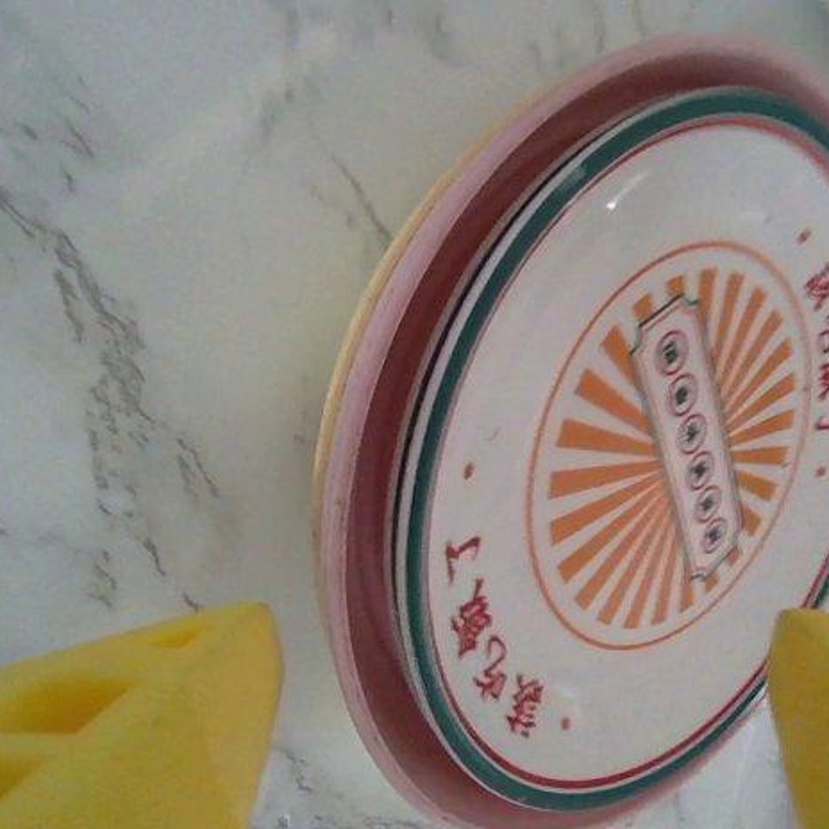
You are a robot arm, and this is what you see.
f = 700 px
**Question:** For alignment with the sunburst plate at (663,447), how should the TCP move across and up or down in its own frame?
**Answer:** right 0.035 meters, then down 0.022 meters

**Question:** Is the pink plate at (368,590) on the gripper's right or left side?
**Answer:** left

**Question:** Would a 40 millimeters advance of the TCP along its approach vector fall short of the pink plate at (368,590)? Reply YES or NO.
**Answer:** NO

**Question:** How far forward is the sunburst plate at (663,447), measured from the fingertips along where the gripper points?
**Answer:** approx. 0.087 meters

